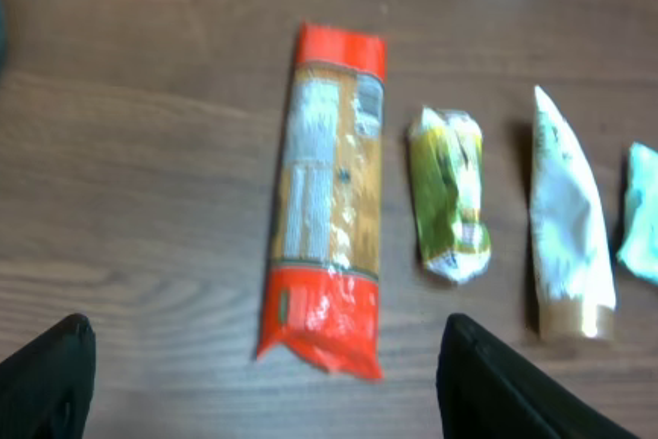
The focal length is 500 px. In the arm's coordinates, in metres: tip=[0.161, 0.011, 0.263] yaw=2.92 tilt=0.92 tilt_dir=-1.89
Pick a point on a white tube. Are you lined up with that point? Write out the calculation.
White tube: pixel (572, 265)
Spot straight below the gripper: (204, 388)
Offset right in the image ≈ 0.270 m
Offset up in the image ≈ 0.085 m
Image right, in the arm's axes = (cos(yaw), sin(yaw)) = (cos(2.92), sin(2.92)) = (-0.976, 0.220)
Image up, in the arm's axes = (-sin(yaw), cos(yaw)) = (-0.220, -0.976)
Move = offset right × image right + offset up × image up = 0.270 × (-0.976, 0.220) + 0.085 × (-0.220, -0.976) = (-0.282, -0.024) m
Target = tip + move = (0.161, 0.011) + (-0.282, -0.024) = (-0.121, -0.013) m
Distance to move = √((-0.282)² + (-0.024)²) = 0.283 m
Lined up (within 0.02 m)? 0.283 ≥ 0.02, so no
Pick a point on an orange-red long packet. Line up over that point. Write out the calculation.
Orange-red long packet: pixel (322, 280)
Spot straight below the gripper: (204, 388)
Offset right in the image ≈ 0.079 m
Offset up in the image ≈ 0.070 m
Image right, in the arm's axes = (cos(yaw), sin(yaw)) = (cos(2.92), sin(2.92)) = (-0.976, 0.220)
Image up, in the arm's axes = (-sin(yaw), cos(yaw)) = (-0.220, -0.976)
Move = offset right × image right + offset up × image up = 0.079 × (-0.976, 0.220) + 0.070 × (-0.220, -0.976) = (-0.093, -0.051) m
Target = tip + move = (0.161, 0.011) + (-0.093, -0.051) = (0.068, -0.040) m
Distance to move = √((-0.093)² + (-0.051)²) = 0.106 m
Already lined up (within 0.02 m)? 0.106 ≥ 0.02, so no
